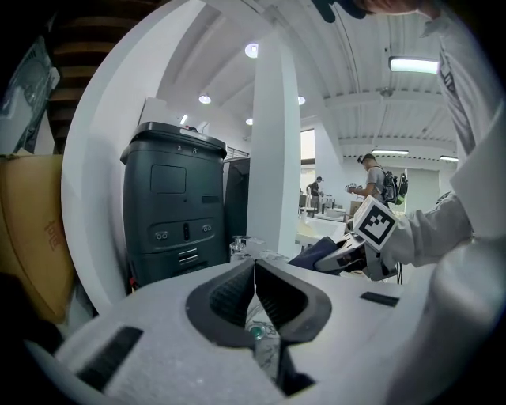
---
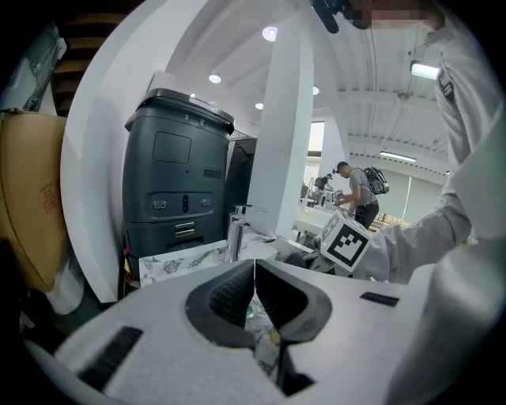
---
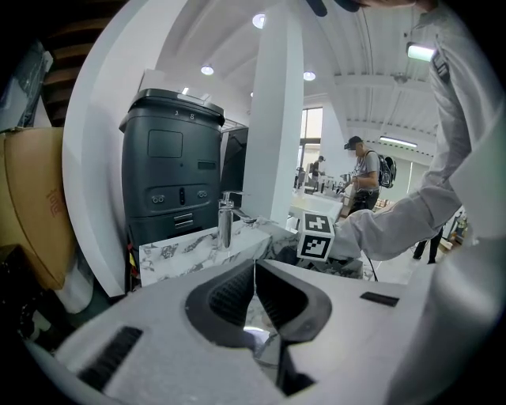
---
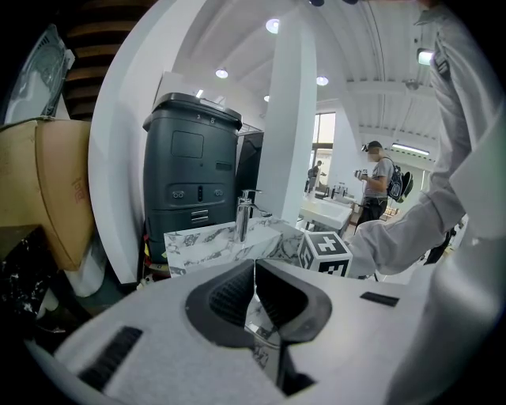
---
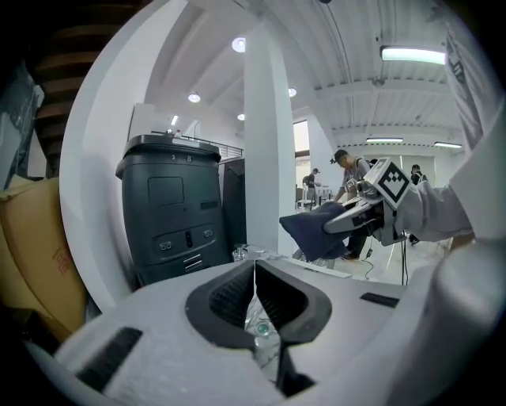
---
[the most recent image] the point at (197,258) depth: 57.2 centimeters
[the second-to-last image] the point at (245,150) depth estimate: 98.7 centimeters
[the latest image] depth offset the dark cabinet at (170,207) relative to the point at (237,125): -533.0 centimeters
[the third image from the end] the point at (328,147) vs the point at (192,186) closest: the point at (192,186)
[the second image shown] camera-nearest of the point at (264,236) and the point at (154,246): the point at (264,236)
